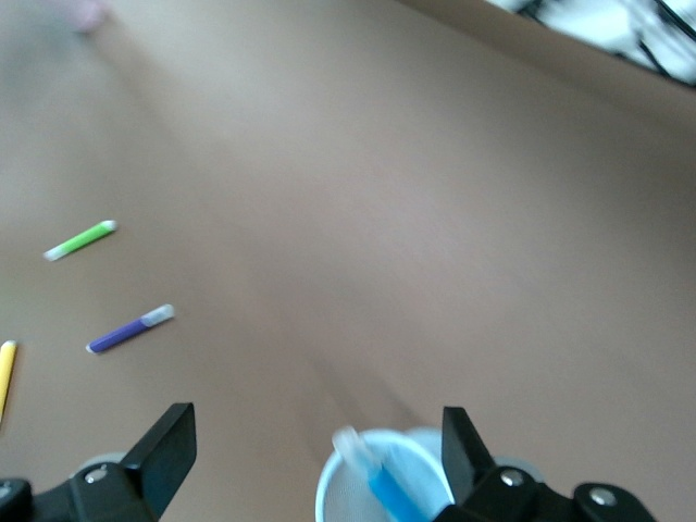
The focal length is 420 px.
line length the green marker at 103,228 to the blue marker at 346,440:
20 in
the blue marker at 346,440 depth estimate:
10 in
